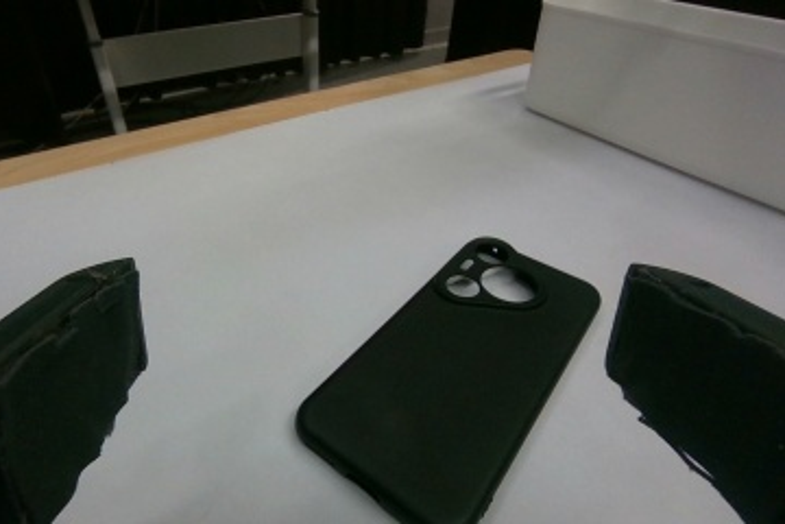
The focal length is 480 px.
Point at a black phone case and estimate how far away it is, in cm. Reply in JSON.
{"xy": [454, 383], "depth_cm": 20.2}
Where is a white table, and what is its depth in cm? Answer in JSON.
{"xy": [284, 206], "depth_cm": 32.3}
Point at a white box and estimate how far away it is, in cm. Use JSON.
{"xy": [666, 99], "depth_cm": 35.1}
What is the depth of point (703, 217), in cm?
32.0
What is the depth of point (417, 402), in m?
0.194
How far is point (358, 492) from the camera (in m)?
0.176
